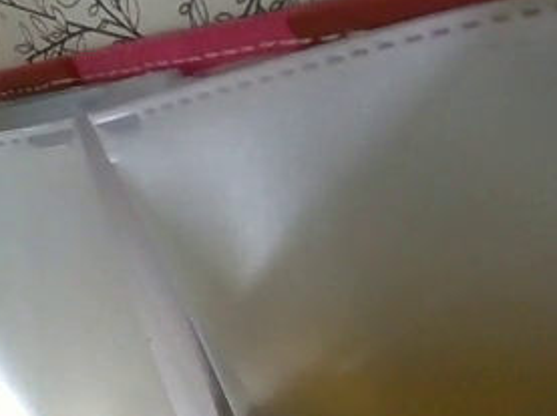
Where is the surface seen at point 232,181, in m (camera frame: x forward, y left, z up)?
(0.079, 0.005, 0.003)

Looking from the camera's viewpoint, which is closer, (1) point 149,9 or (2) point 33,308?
(1) point 149,9

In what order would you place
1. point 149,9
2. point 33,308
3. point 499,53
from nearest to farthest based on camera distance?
point 499,53 → point 149,9 → point 33,308

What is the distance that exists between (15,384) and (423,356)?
0.225 feet

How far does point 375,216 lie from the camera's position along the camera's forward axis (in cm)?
7.0

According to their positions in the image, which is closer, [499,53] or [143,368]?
[499,53]

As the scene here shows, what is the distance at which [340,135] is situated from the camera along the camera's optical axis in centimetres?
6.9

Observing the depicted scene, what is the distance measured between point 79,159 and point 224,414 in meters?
0.035

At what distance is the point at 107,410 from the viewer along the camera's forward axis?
106 millimetres

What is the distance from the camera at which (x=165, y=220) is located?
0.285 ft

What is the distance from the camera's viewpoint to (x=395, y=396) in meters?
0.078

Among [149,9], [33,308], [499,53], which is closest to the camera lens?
[499,53]

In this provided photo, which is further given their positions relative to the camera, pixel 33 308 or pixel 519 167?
pixel 33 308

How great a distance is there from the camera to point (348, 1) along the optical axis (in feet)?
0.215

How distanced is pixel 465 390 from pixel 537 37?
0.033 meters

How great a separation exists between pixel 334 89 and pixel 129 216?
33 mm

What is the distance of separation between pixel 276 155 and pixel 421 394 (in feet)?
0.086

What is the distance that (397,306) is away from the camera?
2.88 inches

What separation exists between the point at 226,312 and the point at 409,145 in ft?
0.104

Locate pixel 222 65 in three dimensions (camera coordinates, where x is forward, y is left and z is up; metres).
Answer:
(0.078, 0.006, 0.014)

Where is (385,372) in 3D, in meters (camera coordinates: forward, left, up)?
(0.078, -0.010, -0.016)

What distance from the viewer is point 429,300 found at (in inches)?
2.78

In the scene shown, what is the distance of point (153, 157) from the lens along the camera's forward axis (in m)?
0.084
